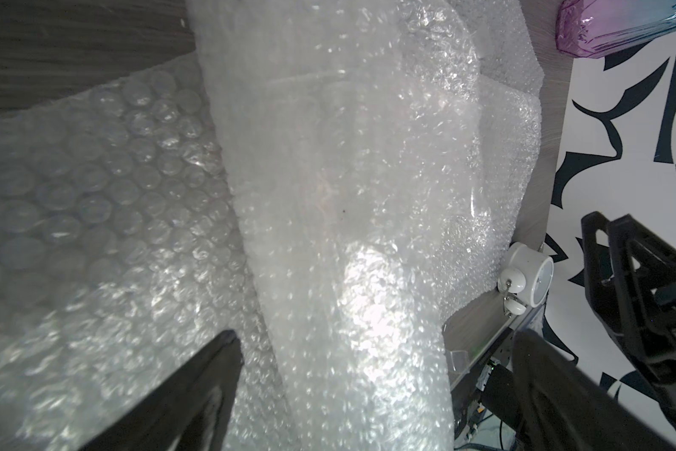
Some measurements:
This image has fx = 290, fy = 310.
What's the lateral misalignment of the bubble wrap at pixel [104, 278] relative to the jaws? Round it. left by 11 centimetres
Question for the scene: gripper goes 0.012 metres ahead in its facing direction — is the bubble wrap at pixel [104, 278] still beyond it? yes
